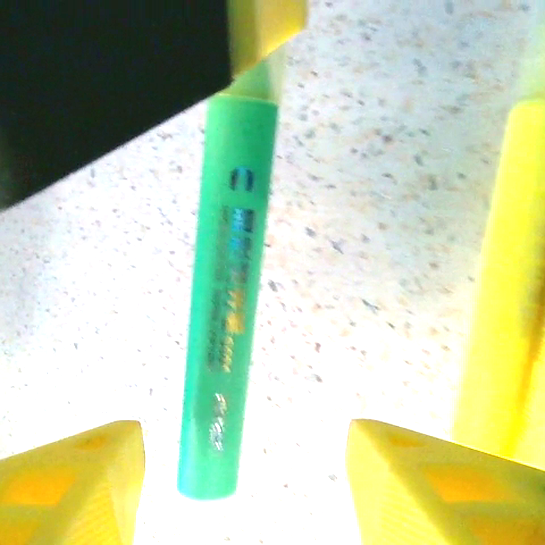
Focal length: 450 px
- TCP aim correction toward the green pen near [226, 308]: 0.4cm left, then 2.4cm up
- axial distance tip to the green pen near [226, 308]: 1.5cm
